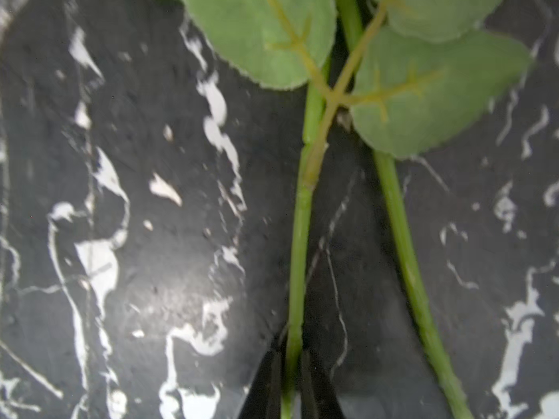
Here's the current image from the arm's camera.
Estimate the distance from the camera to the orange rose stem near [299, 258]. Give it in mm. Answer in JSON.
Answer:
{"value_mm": 75}
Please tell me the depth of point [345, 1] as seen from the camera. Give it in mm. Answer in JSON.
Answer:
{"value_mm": 63}
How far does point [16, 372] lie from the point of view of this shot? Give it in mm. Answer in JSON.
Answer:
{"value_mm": 94}
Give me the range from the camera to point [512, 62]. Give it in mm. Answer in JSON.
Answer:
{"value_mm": 62}
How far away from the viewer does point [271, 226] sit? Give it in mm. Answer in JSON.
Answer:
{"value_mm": 76}
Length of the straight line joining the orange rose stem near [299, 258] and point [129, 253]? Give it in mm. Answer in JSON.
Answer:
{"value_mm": 51}
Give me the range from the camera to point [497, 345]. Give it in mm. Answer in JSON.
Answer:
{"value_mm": 79}
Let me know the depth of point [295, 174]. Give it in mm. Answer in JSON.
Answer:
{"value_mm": 72}
